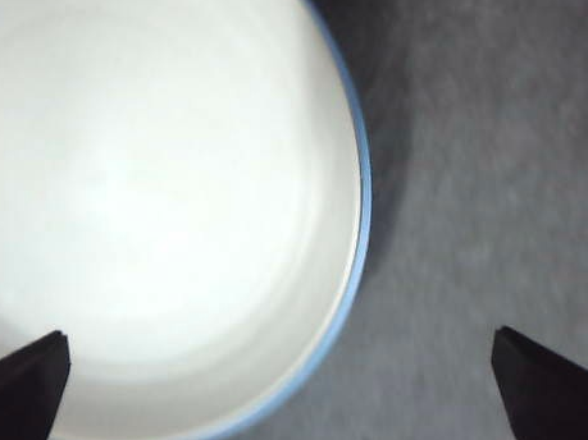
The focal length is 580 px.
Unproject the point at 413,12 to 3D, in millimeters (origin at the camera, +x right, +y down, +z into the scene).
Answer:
(40, -71, 196)

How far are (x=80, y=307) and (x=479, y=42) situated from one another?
186mm

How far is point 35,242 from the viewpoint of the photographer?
24.3 cm

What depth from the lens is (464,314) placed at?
0.708 feet

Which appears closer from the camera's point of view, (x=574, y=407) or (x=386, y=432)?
(x=574, y=407)

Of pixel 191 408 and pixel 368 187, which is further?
pixel 191 408

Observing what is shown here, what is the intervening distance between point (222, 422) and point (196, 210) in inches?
3.17

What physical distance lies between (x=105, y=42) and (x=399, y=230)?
0.131m

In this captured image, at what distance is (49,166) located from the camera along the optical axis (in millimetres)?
233

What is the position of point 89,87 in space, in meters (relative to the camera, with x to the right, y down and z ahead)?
(-0.079, -0.051, 0.221)

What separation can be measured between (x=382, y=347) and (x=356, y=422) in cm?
3.5

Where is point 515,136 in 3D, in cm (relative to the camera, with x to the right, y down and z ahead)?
(7.5, -2.9, 19.8)

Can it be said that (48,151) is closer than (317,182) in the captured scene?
No

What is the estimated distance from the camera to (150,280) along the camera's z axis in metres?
0.236

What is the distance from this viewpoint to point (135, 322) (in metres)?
0.240

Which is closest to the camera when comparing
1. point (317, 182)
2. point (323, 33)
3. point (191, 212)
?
point (323, 33)

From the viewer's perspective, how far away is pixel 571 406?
9.5cm

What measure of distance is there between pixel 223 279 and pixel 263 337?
0.090 ft

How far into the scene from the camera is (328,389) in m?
0.236

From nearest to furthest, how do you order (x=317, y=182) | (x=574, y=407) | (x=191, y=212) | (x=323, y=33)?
(x=574, y=407), (x=323, y=33), (x=317, y=182), (x=191, y=212)

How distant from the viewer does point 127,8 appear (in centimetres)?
21.1

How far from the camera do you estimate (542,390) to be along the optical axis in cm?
10.3

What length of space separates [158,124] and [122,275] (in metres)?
0.065
